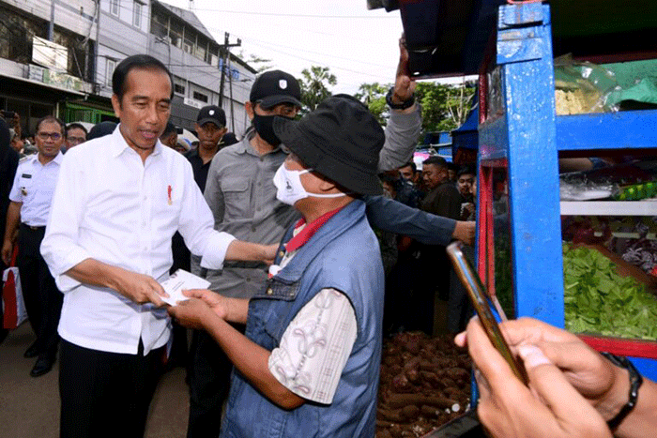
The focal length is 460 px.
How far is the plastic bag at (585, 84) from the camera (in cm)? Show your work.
Opposite edges: (554, 84), (617, 84)
True size ≈ 19.3 cm
Size in the image = 617 - 554 = 63 px
Depth = focal length * true size / size in the image = 460 * 19.3 / 63 = 140.9 cm
